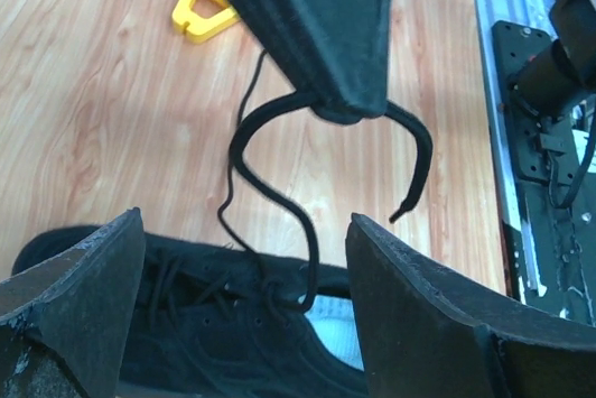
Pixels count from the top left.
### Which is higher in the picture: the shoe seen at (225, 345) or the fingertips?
The fingertips

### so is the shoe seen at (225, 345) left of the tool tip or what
Yep

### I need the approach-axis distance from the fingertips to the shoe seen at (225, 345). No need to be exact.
0.01 m

